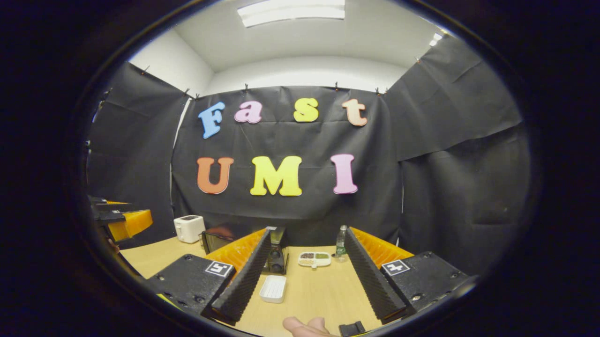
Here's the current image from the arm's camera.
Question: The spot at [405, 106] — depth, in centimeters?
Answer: 84.6 centimeters.

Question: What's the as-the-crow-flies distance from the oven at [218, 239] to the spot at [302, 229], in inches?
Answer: 21.8 inches.

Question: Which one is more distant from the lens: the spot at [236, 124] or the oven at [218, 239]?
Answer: The spot at [236, 124].

